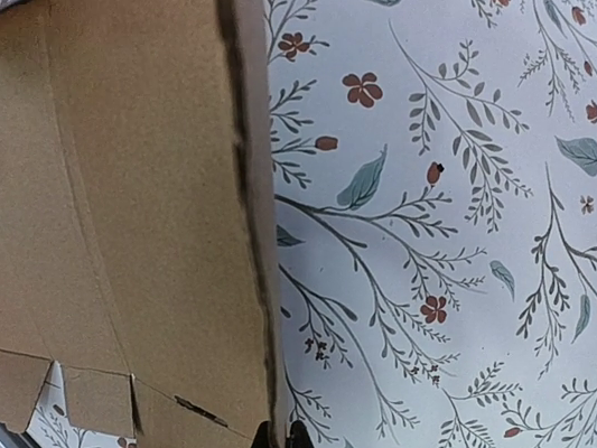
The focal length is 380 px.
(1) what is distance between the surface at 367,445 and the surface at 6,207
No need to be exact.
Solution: 22 cm.
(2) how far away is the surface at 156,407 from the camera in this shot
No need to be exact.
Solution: 16 cm.
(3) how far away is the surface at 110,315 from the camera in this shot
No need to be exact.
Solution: 15 cm.
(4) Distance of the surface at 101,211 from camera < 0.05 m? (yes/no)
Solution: No.
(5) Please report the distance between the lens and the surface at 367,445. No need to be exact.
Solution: 18 cm.
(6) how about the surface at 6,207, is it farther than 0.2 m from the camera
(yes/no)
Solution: No.
